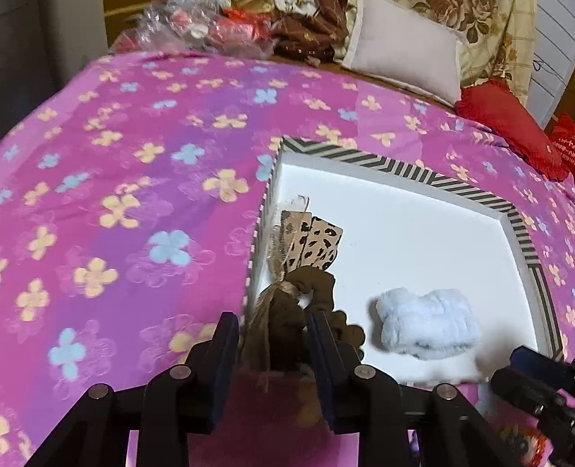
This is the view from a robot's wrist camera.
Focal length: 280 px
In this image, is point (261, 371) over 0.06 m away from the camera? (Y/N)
Y

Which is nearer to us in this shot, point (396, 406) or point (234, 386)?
point (396, 406)

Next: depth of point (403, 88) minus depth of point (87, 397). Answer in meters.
0.643

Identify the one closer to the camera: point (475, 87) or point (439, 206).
point (439, 206)

